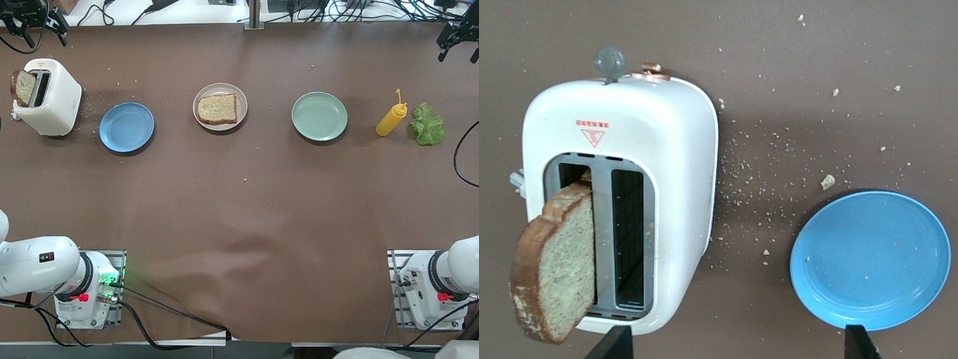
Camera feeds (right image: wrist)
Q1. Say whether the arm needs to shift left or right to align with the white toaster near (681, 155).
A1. left

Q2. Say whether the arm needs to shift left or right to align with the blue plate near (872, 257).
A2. right

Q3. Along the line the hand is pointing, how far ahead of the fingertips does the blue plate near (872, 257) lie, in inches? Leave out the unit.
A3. 11.8

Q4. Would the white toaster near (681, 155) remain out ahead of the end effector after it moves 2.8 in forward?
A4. yes

